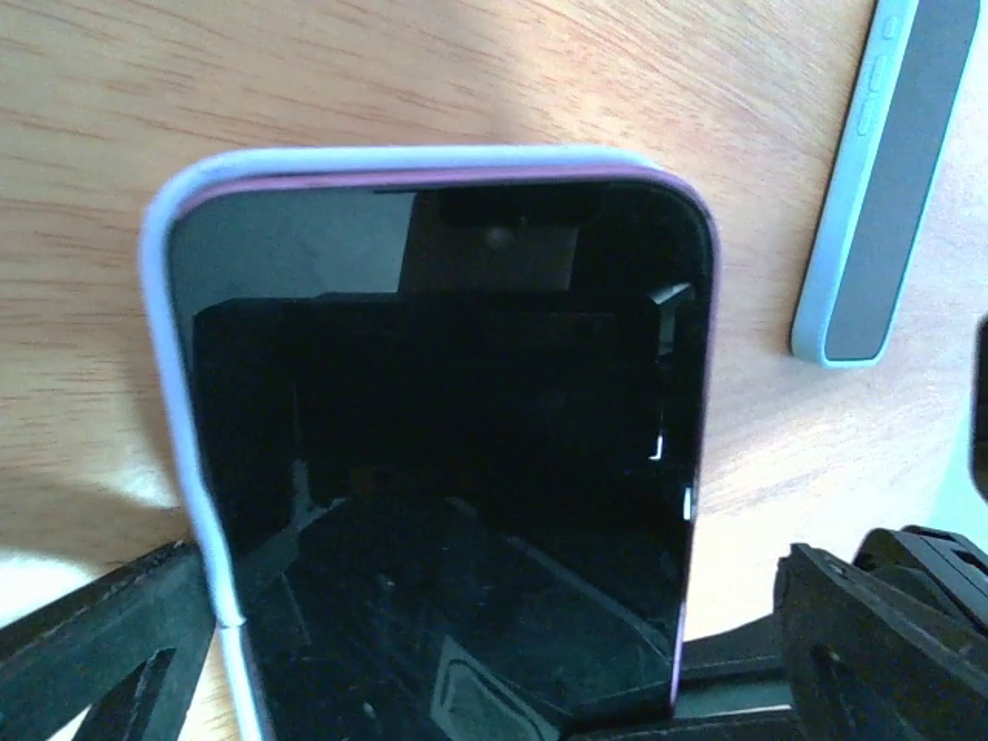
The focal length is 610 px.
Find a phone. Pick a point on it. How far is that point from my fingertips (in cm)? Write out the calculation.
Where the fingertips would meet: pixel (493, 580), depth ≈ 9.5 cm
Phone: pixel (434, 362), depth ≈ 8.8 cm
Forward = object depth - fingertip depth = 8.8 - 9.5 = -0.7 cm
Right of the fingertips ≈ -0.9 cm
Down from the fingertips ≈ -3.4 cm
Straight-line distance = √(forward² + right² + down²) = √((-0.7)² + (-0.9)² + (-3.4)²) = 3.6 cm
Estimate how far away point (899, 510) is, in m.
0.433
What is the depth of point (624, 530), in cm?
9.6
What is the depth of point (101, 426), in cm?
8.3
